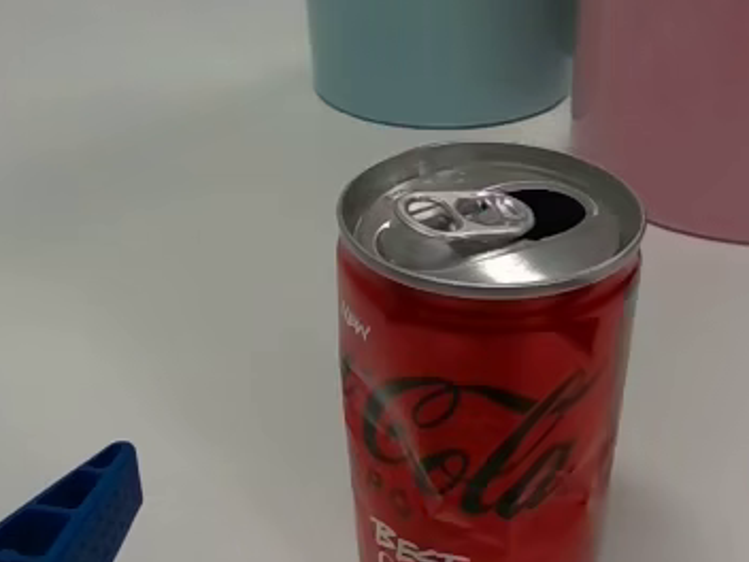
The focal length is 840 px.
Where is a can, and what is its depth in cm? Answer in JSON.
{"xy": [486, 335], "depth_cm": 12.5}
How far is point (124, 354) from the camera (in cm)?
27.1
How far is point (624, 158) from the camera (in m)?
0.344
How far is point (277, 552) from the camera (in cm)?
20.5
